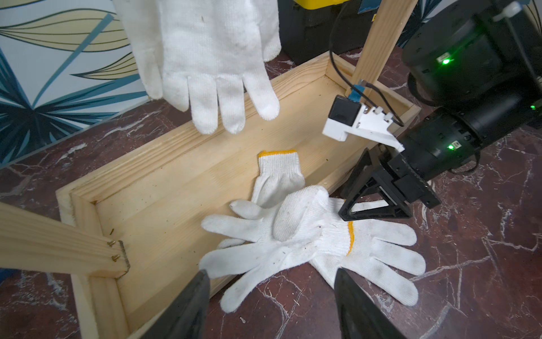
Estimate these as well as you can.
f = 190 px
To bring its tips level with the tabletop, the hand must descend 19cm.
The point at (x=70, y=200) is 5cm above the tabletop.
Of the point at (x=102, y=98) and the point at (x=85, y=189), the point at (x=85, y=189) is higher.
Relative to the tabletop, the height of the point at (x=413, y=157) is 13cm.
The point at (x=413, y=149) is 14cm above the tabletop.
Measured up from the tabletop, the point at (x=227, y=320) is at 0cm.
